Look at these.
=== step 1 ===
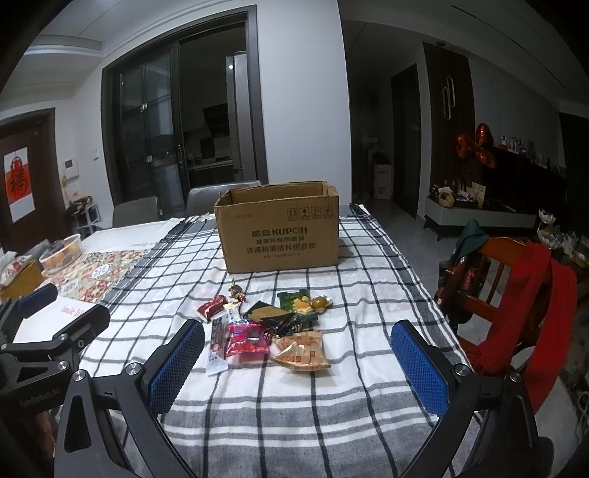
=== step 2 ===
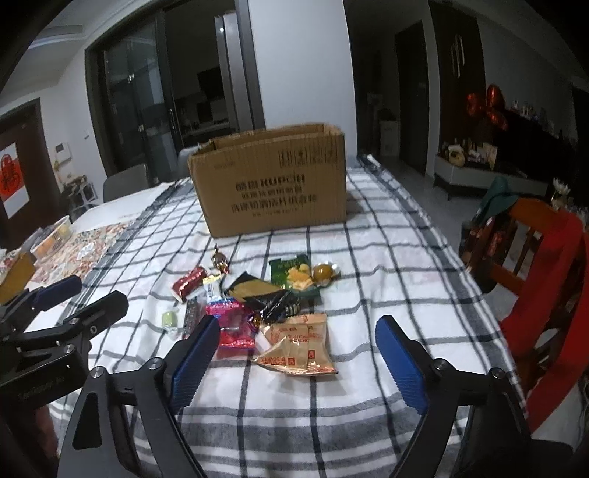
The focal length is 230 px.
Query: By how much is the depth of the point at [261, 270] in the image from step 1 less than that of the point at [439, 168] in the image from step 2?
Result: 152.3 cm.
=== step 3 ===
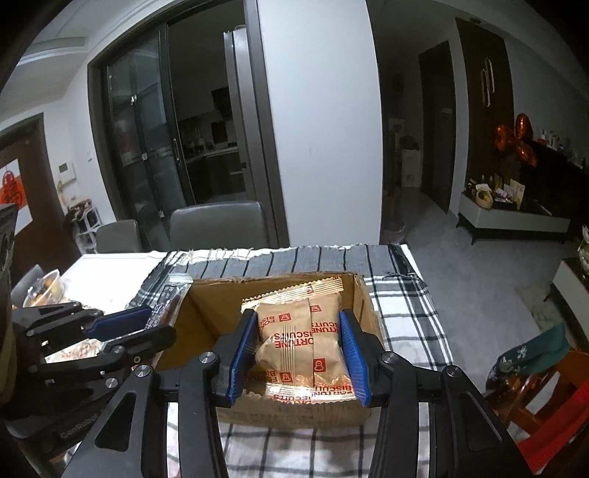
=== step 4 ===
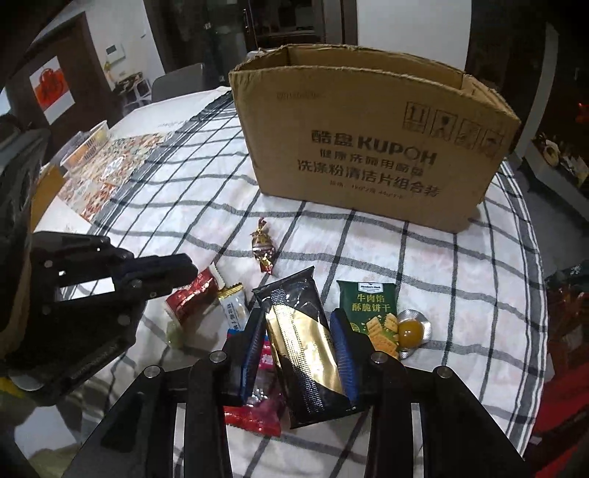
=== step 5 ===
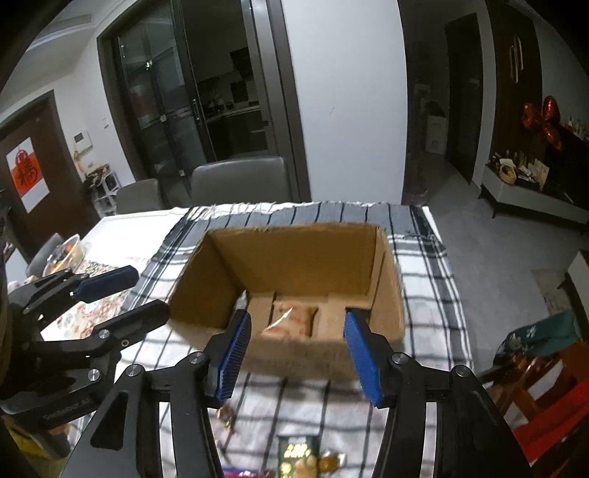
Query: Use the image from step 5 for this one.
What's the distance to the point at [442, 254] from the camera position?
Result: Around 39.8 cm.
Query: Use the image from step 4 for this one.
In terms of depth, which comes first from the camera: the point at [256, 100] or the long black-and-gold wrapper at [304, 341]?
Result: The long black-and-gold wrapper at [304, 341].
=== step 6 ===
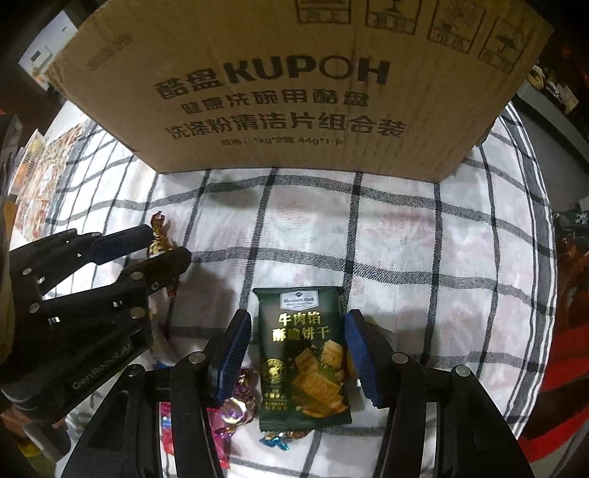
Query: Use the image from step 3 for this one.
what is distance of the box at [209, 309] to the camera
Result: Around 30.4 cm.
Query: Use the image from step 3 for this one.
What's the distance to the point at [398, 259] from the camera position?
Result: Around 51.6 cm.
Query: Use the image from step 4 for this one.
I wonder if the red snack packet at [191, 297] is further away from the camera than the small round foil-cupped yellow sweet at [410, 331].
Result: Yes.
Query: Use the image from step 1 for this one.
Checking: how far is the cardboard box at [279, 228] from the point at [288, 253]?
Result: Around 5.6 cm.
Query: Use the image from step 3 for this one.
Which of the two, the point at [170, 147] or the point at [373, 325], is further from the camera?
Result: The point at [170, 147].
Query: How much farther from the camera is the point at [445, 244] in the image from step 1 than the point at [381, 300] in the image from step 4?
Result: 188.9 cm.
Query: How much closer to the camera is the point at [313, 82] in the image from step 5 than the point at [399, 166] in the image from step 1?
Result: 210.7 cm.
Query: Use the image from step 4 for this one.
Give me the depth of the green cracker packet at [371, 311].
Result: Around 16.4 cm.
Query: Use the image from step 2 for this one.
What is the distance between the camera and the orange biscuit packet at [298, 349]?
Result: Around 16.7 cm.
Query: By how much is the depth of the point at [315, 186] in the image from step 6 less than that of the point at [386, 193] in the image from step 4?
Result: 4.8 cm.
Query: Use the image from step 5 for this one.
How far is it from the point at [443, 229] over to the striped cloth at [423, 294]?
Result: Around 153.2 cm.
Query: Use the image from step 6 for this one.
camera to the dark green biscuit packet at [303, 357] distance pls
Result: Around 11.2 cm.
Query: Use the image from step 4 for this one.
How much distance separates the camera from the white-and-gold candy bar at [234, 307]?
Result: Around 18.4 cm.
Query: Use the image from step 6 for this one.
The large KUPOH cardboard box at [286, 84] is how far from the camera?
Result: Around 7.6 cm.
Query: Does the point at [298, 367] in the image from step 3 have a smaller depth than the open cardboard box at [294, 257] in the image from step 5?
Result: Yes.
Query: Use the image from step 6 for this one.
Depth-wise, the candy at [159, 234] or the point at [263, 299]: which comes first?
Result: The point at [263, 299].
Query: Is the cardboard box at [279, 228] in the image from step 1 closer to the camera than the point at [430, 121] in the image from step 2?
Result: Yes.
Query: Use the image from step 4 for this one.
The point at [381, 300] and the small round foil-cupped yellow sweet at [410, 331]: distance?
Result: Around 3.5 cm.
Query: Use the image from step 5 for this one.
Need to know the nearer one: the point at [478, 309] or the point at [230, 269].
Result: The point at [230, 269].
